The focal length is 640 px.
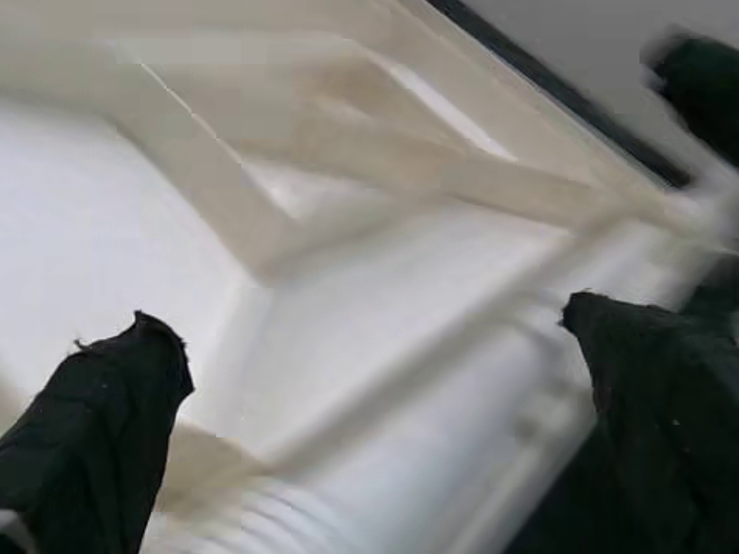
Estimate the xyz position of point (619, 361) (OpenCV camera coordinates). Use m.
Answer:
(0.035, 0.012, 0.090)

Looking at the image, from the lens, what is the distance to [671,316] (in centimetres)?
8.5

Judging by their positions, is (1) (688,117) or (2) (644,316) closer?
(2) (644,316)

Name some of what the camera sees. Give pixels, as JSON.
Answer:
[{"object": "loose leg", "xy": [308, 543]}]

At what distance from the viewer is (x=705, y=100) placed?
20.9cm

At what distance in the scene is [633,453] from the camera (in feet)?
0.279

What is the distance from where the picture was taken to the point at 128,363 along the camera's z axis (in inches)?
3.23

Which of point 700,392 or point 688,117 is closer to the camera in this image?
point 700,392

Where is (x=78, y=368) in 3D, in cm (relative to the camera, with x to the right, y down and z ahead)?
(-3.6, 1.1, 7.8)

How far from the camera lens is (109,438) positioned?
0.237 ft

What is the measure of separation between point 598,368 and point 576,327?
1.1 cm

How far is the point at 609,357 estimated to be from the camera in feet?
0.308

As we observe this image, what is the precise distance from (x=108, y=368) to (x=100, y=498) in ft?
0.053

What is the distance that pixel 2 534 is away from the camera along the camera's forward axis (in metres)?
0.057

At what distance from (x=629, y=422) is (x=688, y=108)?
0.164 m

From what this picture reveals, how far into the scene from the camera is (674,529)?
0.247ft

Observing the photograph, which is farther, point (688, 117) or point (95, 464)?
point (688, 117)
